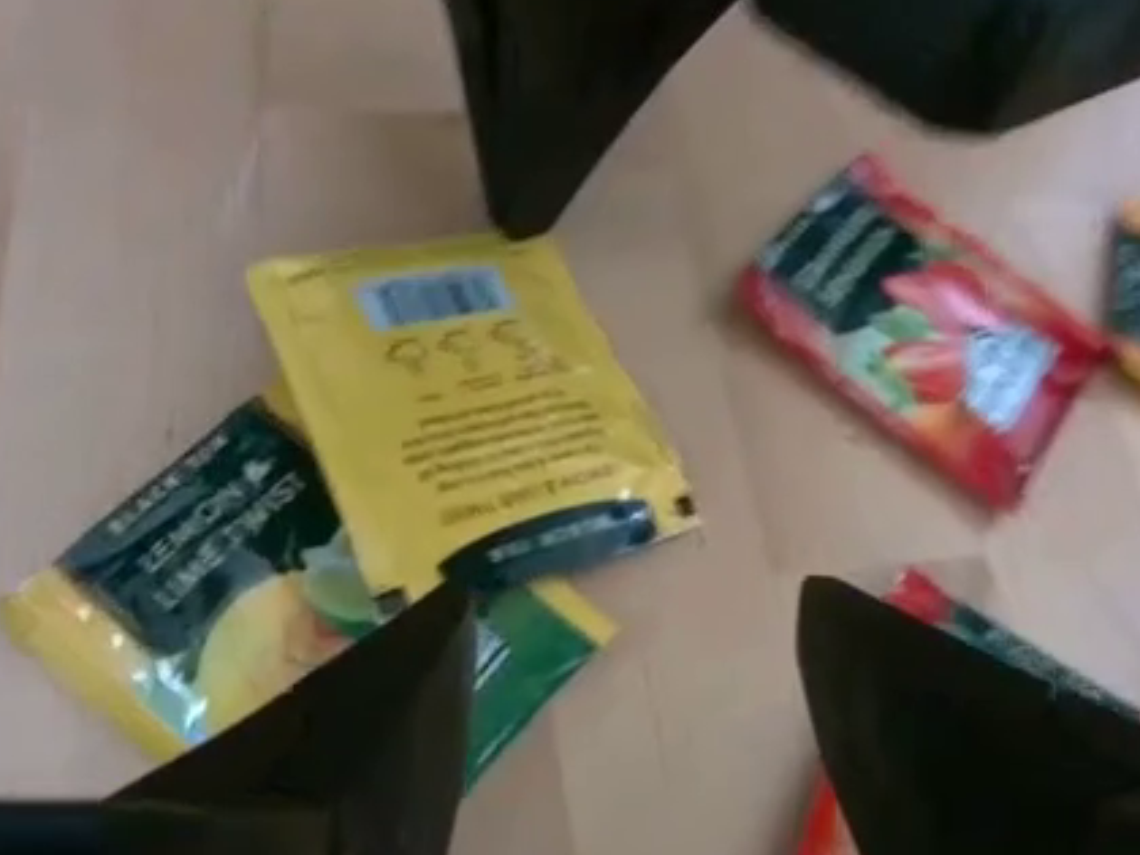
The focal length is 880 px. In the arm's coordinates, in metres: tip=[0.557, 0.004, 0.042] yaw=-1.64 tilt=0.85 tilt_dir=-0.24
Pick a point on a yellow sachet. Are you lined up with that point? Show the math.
Yellow sachet: at (498, 460)
Where the gripper would land if lowered straight down: (555, 696)
Gap right in the image ≈ -0.011 m
Gap up in the image ≈ 0.041 m
Image right, in the arm's axes = (cos(yaw), sin(yaw)) = (cos(-1.64), sin(-1.64)) = (-0.069, -0.998)
Image up, in the arm's axes = (-sin(yaw), cos(yaw)) = (0.998, -0.069)
Move = gap right * image right + gap up * image up = -0.011 * (-0.069, -0.998) + 0.041 * (0.998, -0.069) = (0.042, 0.008) m
New position = tip + move = (0.557, 0.004) + (0.042, 0.008) = (0.599, 0.012) m
Distance to move = sqrt(0.042^2 + 0.008^2) = 0.043 m
Lined up (within 0.02 m)? 0.043 >= 0.02, so no
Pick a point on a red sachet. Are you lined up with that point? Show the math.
Red sachet: at (945, 343)
Where the gripper would land if lowered straight down: (555, 696)
Gap right in the image ≈ 0.090 m
Gap up in the image ≈ 0.082 m
Image right, in the arm's axes = (cos(yaw), sin(yaw)) = (cos(-1.64), sin(-1.64)) = (-0.069, -0.998)
Image up, in the arm's axes = (-sin(yaw), cos(yaw)) = (0.998, -0.069)
Move = gap right * image right + gap up * image up = 0.090 * (-0.069, -0.998) + 0.082 * (0.998, -0.069) = (0.076, -0.095) m
New position = tip + move = (0.557, 0.004) + (0.076, -0.095) = (0.633, -0.091) m
Distance to move = sqrt(0.076^2 + (-0.095)^2) = 0.122 m
Lined up (within 0.02 m)? 0.122 >= 0.02, so no
